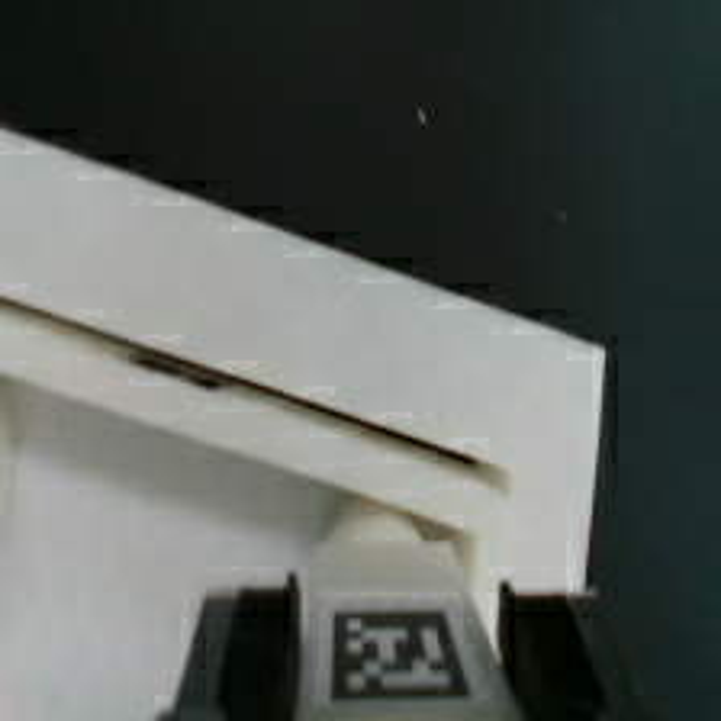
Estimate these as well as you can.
Q: Compute the depth of the point at column 674, row 587 in camera coordinates. In m, please.
A: 0.149 m
Q: How much is the distance from the point at column 72, row 159 to the point at column 152, row 362 in m?
A: 0.029 m
Q: Which is farther away in this picture, the point at column 320, row 484 or the point at column 72, row 159?
A: The point at column 320, row 484
Q: What is the depth value of the point at column 622, row 159 in m?
A: 0.146 m
Q: Of the point at column 323, row 146 and the point at column 152, row 362, which sits deeper in the scene?
A: The point at column 323, row 146
Q: Work out how far the point at column 329, row 104 is from the camera's viewpoint. In m, please.
A: 0.140 m
